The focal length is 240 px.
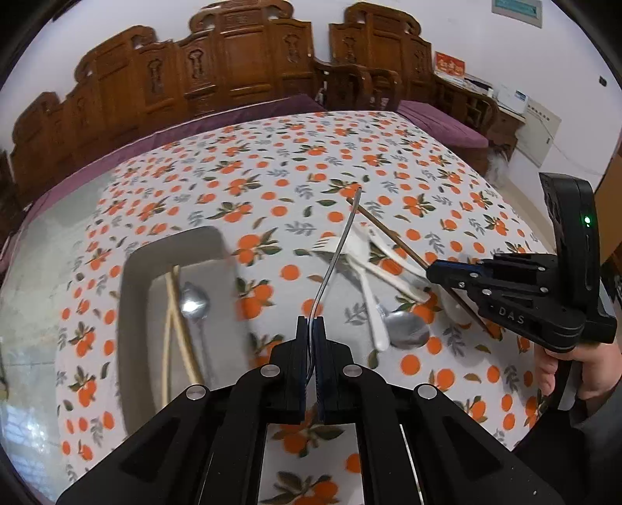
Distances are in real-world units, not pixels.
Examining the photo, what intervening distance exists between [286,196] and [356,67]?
63.6 centimetres

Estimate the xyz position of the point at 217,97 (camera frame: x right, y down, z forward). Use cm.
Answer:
(-46.0, -82.6, 90.3)

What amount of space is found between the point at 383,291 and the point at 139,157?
65.6 cm

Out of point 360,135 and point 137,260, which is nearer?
point 137,260

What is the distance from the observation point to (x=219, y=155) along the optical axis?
43.0cm

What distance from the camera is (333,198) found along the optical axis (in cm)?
34.0

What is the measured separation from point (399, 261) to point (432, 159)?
0.321 meters

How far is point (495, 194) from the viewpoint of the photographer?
381mm

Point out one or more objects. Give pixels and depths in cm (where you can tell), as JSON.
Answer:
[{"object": "orange-print tablecloth", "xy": [272, 187], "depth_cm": 35.7}, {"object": "metal spoon", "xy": [193, 301], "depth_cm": 22.0}, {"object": "thin metal utensil", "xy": [342, 241]}]

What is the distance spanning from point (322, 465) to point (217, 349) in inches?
5.73

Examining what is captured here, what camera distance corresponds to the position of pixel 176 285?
9.60 inches

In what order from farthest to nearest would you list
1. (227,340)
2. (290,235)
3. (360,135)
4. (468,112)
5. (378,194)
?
(468,112)
(360,135)
(378,194)
(290,235)
(227,340)

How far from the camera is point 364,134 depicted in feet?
1.610

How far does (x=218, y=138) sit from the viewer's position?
0.484 m

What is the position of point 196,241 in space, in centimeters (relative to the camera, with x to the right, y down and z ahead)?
(-12.5, -2.5, 24.0)

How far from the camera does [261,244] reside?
0.288m

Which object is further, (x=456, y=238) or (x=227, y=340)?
(x=456, y=238)

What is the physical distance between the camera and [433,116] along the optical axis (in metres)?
0.921
